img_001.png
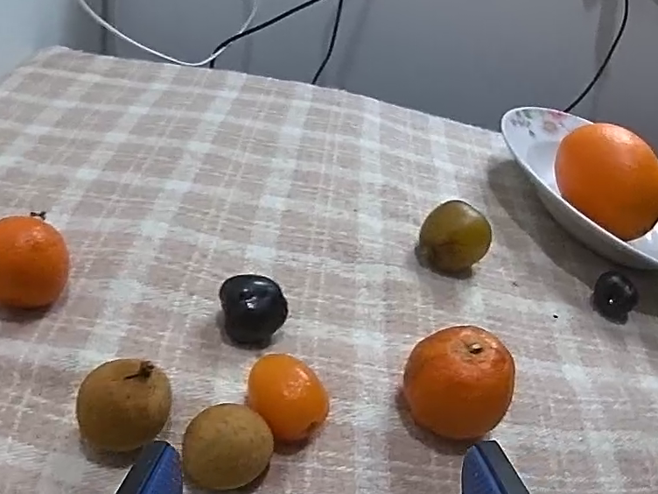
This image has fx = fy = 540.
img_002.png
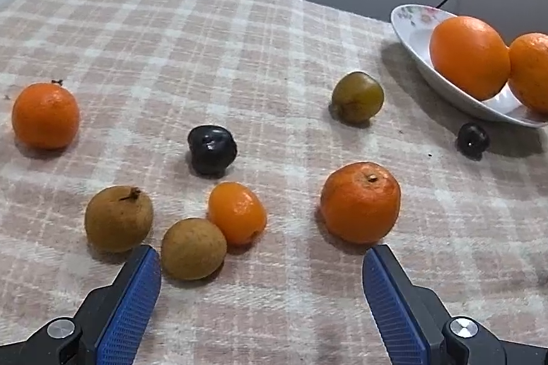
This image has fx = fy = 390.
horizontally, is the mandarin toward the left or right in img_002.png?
Right.

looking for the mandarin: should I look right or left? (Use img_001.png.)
Right.

